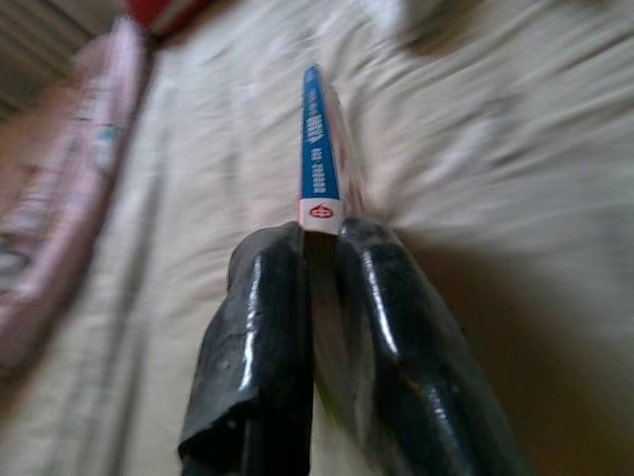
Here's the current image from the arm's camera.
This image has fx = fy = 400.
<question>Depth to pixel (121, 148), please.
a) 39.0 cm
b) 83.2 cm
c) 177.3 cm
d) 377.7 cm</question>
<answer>b</answer>
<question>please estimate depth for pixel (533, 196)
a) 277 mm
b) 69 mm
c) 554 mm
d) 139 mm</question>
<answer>a</answer>
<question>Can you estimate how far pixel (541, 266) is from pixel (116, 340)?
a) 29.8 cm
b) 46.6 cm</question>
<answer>b</answer>
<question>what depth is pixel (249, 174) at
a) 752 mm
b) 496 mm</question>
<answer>b</answer>
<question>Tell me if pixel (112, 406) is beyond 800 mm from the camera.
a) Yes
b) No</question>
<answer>b</answer>
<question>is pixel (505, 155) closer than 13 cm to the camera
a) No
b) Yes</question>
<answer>a</answer>
